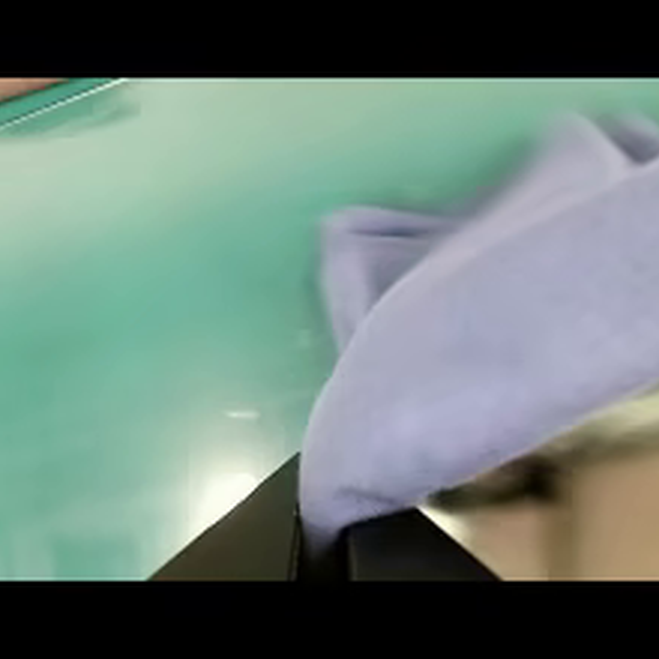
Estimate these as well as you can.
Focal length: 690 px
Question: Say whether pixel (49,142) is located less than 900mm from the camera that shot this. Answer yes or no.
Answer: yes

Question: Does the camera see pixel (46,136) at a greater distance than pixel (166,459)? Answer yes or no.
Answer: yes

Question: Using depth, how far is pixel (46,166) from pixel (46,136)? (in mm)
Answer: 21mm

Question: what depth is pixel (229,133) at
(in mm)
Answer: 430mm

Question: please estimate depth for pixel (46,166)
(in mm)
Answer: 460mm

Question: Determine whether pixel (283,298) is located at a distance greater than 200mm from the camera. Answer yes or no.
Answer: yes

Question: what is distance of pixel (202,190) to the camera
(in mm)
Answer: 428mm

